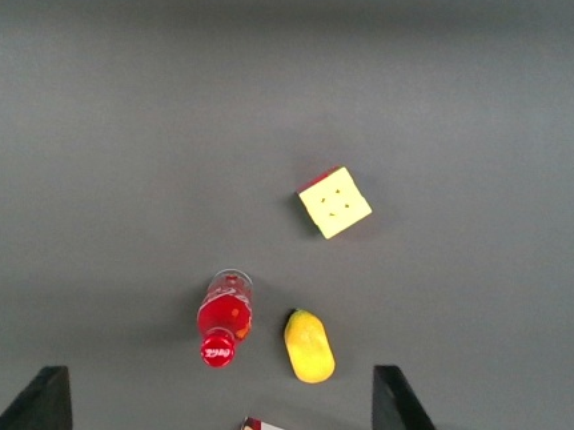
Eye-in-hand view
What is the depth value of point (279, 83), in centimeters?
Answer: 58.2
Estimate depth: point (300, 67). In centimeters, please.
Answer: 58.2
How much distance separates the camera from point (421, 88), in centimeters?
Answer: 59.2
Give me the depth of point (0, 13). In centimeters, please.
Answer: 55.4
